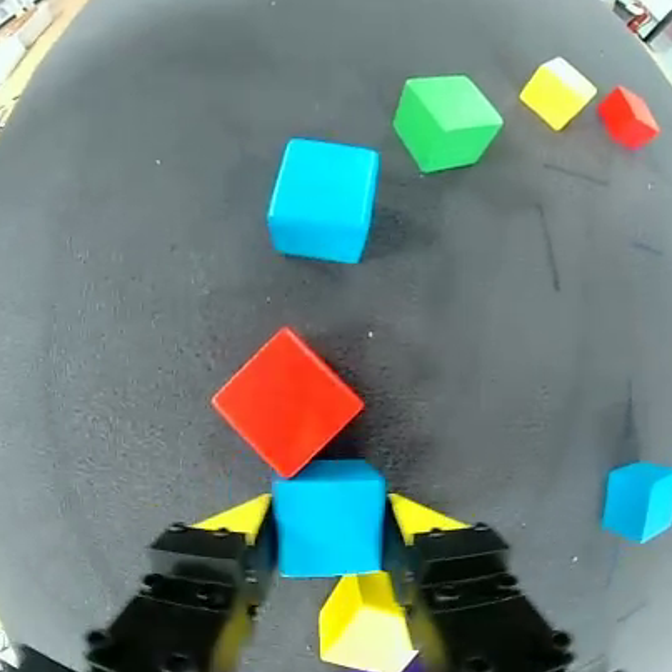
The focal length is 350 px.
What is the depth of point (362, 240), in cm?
10.2
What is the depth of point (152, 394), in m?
0.116
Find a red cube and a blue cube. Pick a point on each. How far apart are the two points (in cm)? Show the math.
Red cube: pixel (285, 402), depth ≈ 8.9 cm
Blue cube: pixel (329, 514), depth ≈ 8.7 cm
Gap across the image ≈ 3.1 cm
Depth gap = 8.9 − 8.7 = 0.2 cm
Straight-line distance = √(gap across the image² + depth gap²) = √(3.1² + 0.2²) = 3.1 cm
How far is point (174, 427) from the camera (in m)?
0.116
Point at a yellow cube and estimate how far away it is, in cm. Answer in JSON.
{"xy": [366, 621], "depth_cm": 8.6}
